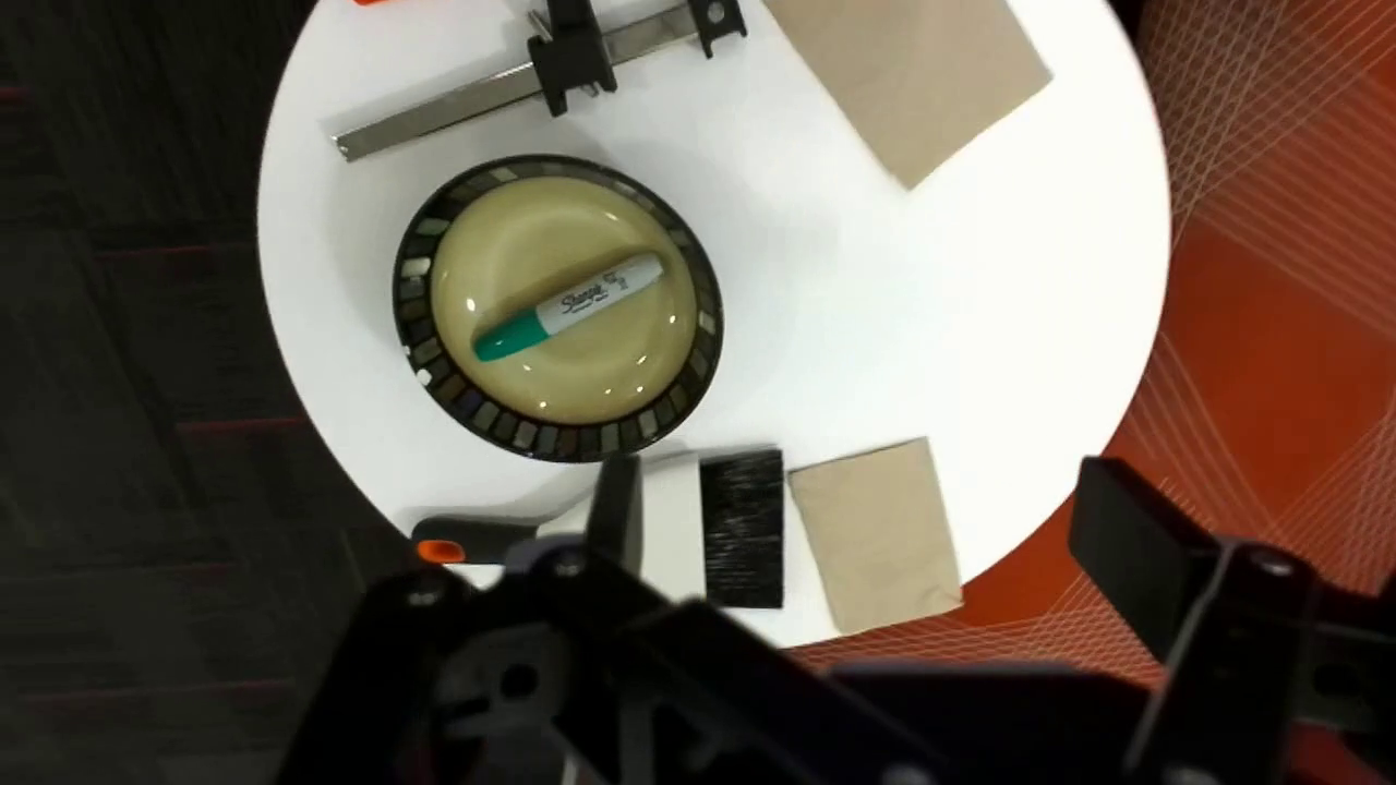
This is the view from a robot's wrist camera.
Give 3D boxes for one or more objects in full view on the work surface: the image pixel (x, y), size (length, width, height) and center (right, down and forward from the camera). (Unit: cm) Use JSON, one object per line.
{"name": "beige bowl", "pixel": [502, 238], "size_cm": [20.5, 18.9, 5.2], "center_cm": [-8.4, -5.3, 51.9]}

